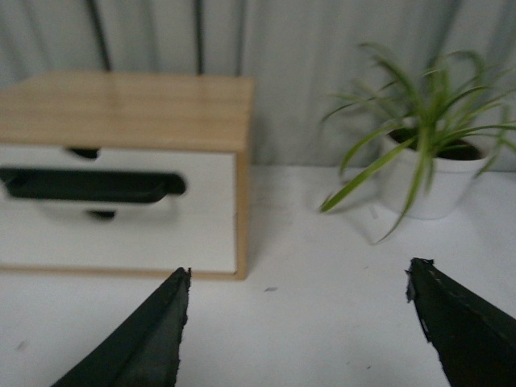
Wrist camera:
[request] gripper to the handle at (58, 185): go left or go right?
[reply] left
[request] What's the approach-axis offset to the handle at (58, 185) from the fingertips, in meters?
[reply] 0.219
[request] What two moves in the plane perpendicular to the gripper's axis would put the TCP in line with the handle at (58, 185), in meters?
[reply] left by 0.218, down by 0.086
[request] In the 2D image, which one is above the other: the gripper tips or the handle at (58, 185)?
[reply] the handle at (58, 185)
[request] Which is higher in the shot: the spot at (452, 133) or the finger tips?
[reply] the spot at (452, 133)
